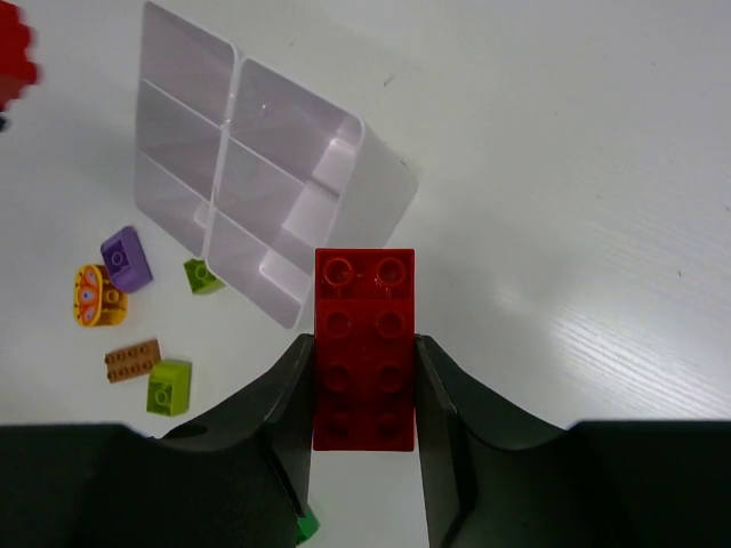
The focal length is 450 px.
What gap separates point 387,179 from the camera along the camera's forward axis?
299 mm

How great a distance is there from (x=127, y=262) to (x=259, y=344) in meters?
0.167

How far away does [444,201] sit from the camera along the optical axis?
0.356 m

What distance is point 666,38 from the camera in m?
0.309

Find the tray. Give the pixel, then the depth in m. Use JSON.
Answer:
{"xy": [383, 184], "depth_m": 0.295}

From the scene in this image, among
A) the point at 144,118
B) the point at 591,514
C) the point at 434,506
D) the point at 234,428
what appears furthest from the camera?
the point at 144,118

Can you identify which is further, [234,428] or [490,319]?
[490,319]

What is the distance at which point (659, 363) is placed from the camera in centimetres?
30.1

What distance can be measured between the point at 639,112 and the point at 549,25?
0.308ft

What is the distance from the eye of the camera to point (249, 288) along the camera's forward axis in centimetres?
35.8

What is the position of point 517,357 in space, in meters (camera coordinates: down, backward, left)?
(0.058, -0.332, -0.107)

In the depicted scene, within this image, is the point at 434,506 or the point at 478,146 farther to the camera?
the point at 478,146

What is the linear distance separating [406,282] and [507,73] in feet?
0.904

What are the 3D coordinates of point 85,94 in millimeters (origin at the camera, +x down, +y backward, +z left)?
(-208, -498, 324)

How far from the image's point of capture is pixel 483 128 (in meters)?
0.348

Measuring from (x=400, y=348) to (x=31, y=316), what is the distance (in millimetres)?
550

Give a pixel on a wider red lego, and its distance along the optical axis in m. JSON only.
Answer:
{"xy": [363, 343], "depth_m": 0.137}

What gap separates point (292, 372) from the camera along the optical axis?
0.107m

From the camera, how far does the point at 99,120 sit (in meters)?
0.489
